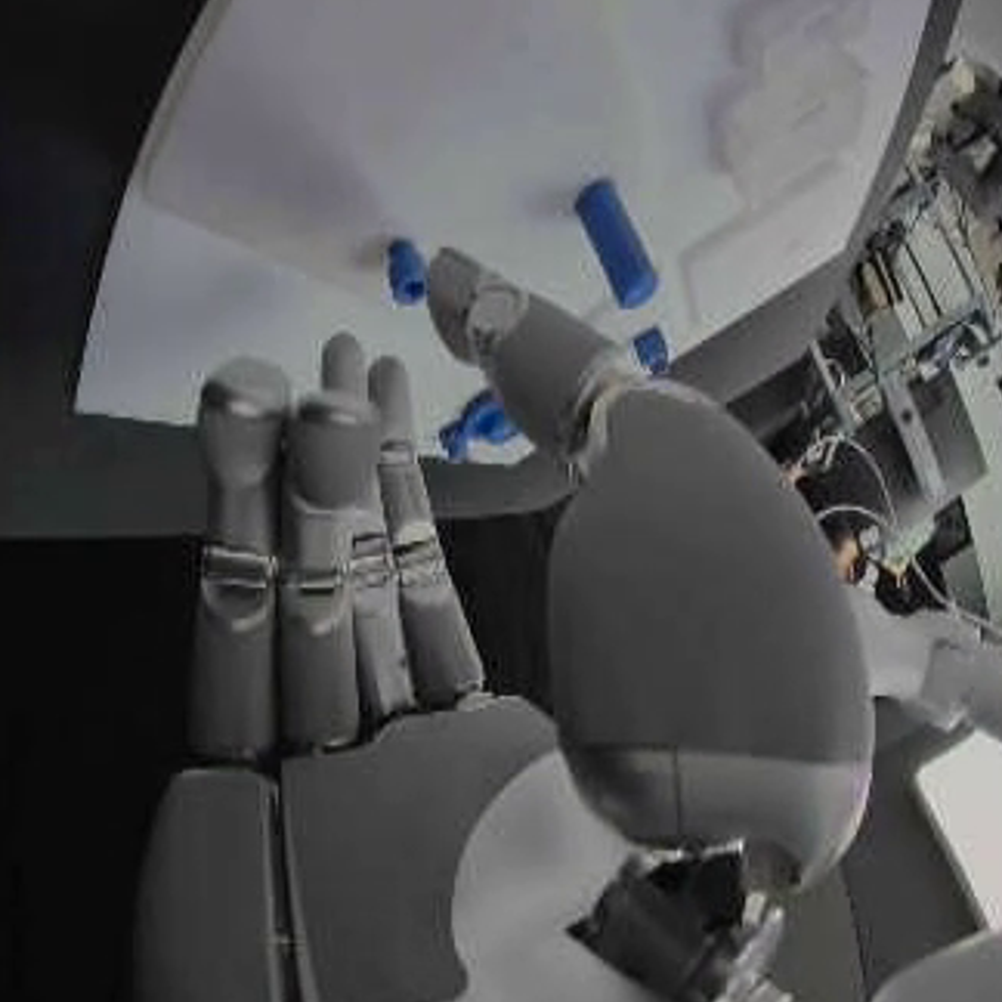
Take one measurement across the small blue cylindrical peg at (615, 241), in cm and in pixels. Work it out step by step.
Real span ≈ 4.2 cm
Edge pixels: (589, 183), (642, 302)
Apparent span = √((642 - 589)² + (302 - 183)²) = 130 px
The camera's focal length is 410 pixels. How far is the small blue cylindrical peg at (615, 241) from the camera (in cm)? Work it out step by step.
Depth = focal length × real span / apparent span = 410 × 4.2 / 130 = 13.2 cm
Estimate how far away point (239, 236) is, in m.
0.10
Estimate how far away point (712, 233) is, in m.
0.20
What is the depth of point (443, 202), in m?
0.13
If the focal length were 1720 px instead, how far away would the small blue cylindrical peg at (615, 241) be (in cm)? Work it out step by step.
Depth = focal length × real span / apparent span = 1720 × 4.2 / 130 = 55.6 cm
